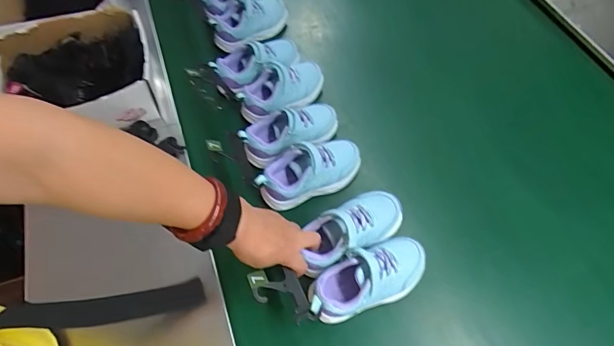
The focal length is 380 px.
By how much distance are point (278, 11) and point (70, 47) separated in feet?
1.23

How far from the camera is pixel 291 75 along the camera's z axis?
645 mm

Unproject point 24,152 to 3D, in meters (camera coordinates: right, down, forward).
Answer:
(-0.190, -0.014, 0.256)

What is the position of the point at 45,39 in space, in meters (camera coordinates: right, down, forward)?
(-0.432, -0.220, 0.630)

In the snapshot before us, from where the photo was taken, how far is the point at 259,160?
603 mm

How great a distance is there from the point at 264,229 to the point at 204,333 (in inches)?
8.71

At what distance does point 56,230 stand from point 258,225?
0.27m

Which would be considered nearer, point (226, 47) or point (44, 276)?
point (44, 276)

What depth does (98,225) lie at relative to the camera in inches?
19.30

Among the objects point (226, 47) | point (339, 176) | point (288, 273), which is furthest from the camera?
point (226, 47)

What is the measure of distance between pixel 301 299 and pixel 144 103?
38.8 centimetres

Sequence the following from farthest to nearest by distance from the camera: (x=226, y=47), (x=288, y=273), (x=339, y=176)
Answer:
(x=226, y=47)
(x=339, y=176)
(x=288, y=273)

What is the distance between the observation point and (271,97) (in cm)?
63.0

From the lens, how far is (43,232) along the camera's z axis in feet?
1.59

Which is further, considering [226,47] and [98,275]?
[226,47]

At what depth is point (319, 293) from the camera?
463mm

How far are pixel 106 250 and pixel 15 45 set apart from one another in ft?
1.29

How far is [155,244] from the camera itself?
0.51m

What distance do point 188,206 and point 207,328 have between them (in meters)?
0.28

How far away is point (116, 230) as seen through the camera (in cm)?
49.5

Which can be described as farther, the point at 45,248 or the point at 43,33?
the point at 43,33

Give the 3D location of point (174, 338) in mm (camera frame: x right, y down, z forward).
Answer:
(-187, 233, 538)

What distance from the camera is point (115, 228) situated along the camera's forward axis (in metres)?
0.49
